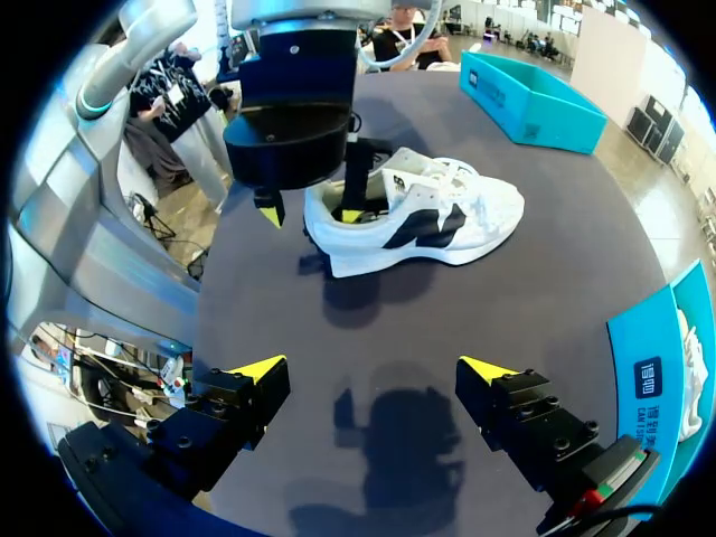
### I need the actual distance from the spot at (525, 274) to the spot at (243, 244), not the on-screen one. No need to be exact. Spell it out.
Forty-four centimetres.

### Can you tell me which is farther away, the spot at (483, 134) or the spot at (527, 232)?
The spot at (483, 134).

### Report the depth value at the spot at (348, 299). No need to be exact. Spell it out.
Twenty-nine centimetres.

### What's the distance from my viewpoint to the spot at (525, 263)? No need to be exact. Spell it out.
Twenty-eight centimetres.

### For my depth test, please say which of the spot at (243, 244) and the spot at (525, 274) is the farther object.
The spot at (243, 244).

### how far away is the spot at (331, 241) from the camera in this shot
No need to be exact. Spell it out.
Twenty-three centimetres.

